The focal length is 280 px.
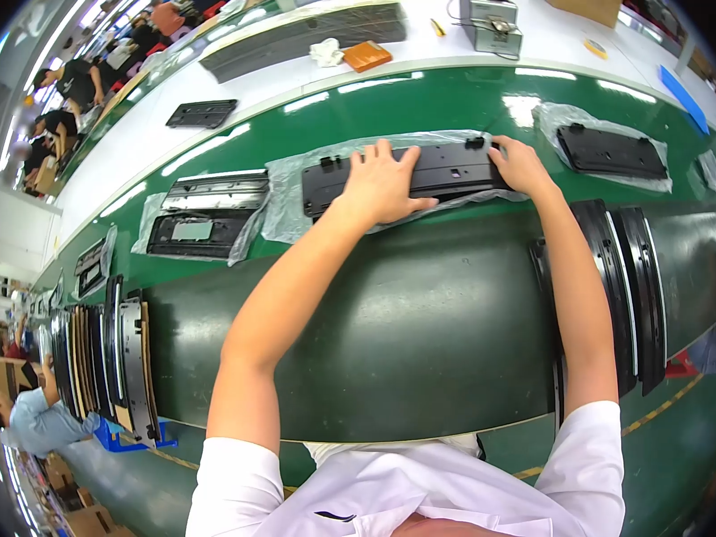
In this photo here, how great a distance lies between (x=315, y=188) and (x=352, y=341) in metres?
0.25

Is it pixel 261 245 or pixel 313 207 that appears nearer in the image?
pixel 313 207

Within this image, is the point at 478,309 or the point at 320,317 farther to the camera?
the point at 320,317

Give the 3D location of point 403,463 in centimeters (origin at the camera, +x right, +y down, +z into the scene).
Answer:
(6.6, 26.8, 30.6)

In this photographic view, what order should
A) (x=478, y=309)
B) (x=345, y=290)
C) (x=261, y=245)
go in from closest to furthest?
1. (x=478, y=309)
2. (x=345, y=290)
3. (x=261, y=245)

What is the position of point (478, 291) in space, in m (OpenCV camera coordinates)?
(0.181, 0.033, 0.384)

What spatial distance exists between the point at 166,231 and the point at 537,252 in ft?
2.60

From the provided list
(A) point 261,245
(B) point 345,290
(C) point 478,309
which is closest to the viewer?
(C) point 478,309

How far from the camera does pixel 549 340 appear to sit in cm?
34.2

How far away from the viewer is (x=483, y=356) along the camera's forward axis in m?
0.36

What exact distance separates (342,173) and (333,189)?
35mm

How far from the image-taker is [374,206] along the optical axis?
333mm

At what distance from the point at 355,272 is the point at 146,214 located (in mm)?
618

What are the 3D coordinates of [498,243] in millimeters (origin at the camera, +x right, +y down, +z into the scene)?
(222, -42, 393)

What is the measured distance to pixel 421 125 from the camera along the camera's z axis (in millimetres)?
757

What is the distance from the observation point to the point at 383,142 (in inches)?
15.33

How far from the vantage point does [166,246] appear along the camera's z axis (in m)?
0.57

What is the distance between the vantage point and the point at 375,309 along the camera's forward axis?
0.41 metres

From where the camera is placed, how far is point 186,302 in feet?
1.70

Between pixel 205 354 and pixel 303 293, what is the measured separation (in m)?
0.33

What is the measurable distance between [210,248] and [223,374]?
34.6cm

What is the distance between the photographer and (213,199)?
1.728 ft
